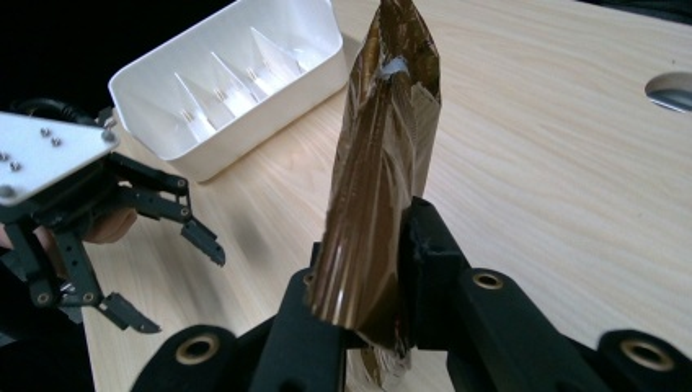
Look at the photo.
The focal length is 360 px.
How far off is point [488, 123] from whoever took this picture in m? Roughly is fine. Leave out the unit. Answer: 0.33
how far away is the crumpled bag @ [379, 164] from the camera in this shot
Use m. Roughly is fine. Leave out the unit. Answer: 0.07
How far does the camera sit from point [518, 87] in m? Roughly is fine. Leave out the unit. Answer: 0.35
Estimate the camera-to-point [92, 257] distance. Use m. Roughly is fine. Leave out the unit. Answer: 0.37
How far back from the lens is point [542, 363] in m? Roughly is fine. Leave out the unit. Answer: 0.05
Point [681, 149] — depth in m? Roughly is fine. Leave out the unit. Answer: 0.26
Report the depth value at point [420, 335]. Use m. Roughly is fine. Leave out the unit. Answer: 0.08
